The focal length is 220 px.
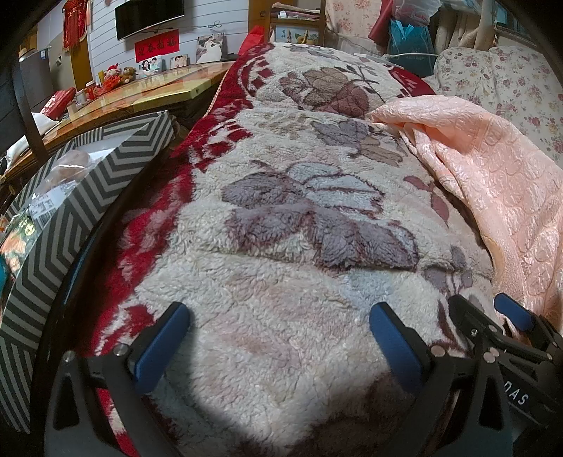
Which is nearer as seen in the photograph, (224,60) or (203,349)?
(203,349)

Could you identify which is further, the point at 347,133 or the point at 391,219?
the point at 347,133

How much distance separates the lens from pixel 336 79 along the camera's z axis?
1.041ft

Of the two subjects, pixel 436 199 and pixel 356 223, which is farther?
pixel 436 199

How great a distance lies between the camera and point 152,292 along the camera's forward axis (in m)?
0.111

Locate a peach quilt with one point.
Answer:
(493,168)

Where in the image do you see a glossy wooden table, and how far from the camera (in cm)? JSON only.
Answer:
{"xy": [147, 91], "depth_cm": 42.2}

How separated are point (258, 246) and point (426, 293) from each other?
11.3cm

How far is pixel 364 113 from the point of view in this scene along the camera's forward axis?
34.0cm

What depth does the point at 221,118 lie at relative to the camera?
0.910 feet

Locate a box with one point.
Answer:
(67, 225)

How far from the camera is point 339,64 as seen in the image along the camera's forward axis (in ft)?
1.073

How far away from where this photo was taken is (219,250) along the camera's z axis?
12.2 cm

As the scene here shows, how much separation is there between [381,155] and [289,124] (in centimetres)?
12.2

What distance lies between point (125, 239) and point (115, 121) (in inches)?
19.66

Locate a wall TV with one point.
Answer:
(150, 17)

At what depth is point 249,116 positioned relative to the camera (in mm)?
272

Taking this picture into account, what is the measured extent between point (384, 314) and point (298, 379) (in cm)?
5.1

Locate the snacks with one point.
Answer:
(25, 229)

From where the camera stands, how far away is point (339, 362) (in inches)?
3.52

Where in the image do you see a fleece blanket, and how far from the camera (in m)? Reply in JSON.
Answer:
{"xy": [289, 218], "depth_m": 0.128}

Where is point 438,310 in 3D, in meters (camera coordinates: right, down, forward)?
(0.104, 0.044, 0.107)

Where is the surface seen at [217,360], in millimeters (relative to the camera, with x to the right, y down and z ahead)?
(-29, 57, 89)
